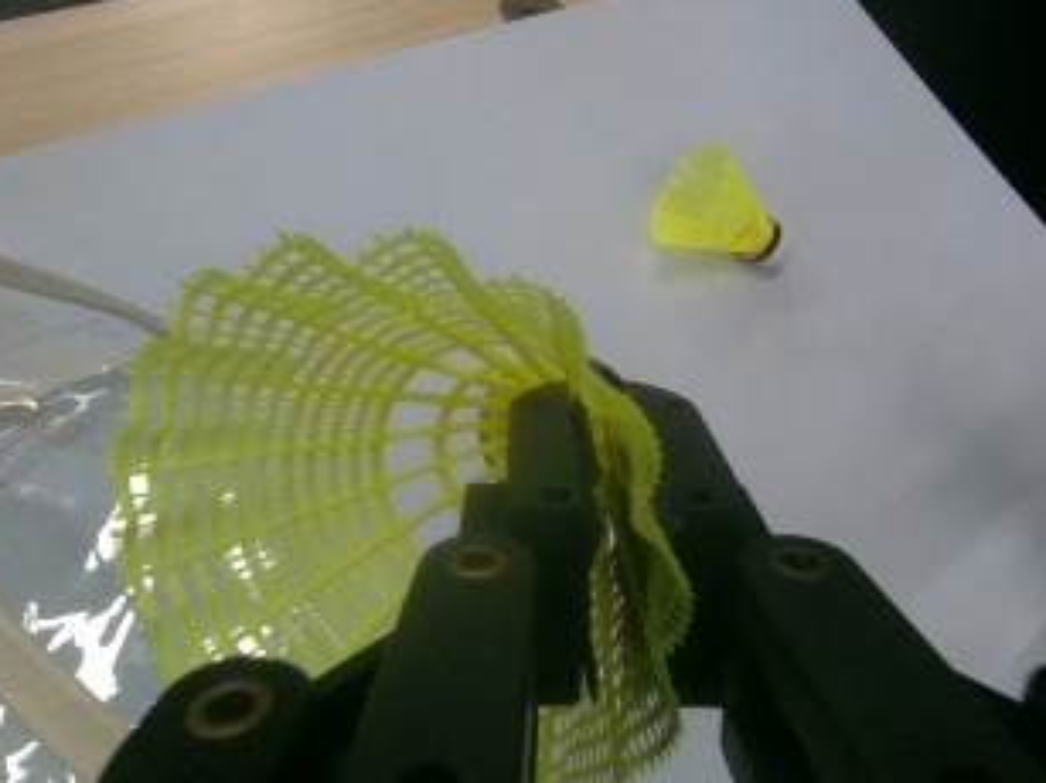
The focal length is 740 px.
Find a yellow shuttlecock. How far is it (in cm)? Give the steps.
Position in the image: (706, 219)
Edge pixels: (713, 250), (728, 153)
Apparent size = √((728 - 713)² + (250 - 153)²) = 98 px
True size ≈ 5.5 cm
Distance from the camera = focal length · true size / apparent size = 740 · 5.5 / 98 = 41.5 cm
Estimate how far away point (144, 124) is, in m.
0.380
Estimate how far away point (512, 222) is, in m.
0.418
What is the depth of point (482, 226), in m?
0.412
